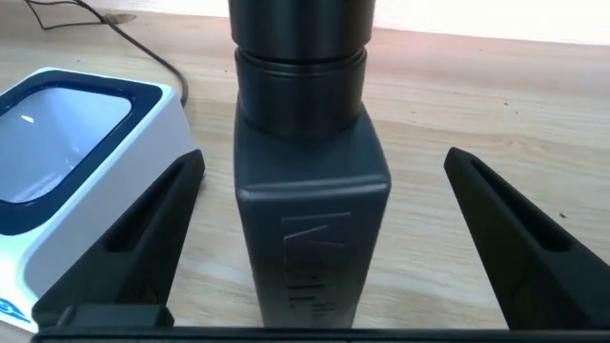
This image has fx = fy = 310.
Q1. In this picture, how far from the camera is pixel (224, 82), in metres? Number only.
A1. 0.30

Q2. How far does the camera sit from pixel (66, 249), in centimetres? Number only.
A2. 11

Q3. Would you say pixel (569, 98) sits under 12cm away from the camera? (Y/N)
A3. N

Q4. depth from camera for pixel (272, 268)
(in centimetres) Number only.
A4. 8

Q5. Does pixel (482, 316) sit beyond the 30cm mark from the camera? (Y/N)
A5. N

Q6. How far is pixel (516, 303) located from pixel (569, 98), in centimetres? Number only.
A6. 28

